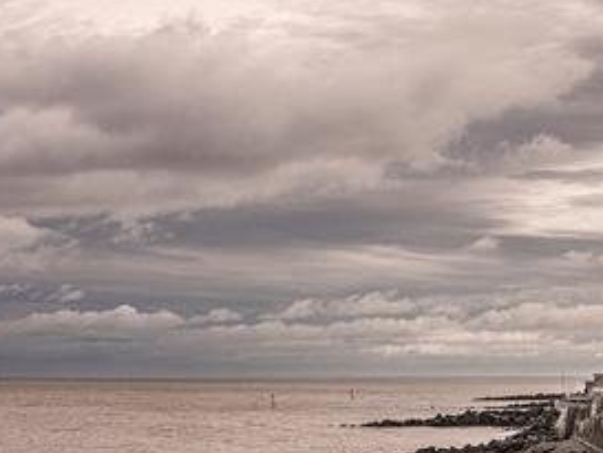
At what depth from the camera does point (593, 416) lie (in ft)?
145

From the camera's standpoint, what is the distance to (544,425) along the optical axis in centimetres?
7090

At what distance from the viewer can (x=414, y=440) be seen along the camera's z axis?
74.7 metres

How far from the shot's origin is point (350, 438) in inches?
3099

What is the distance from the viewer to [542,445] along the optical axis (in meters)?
50.7

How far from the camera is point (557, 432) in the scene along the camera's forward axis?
5691 centimetres

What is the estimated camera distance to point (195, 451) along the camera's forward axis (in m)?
67.4
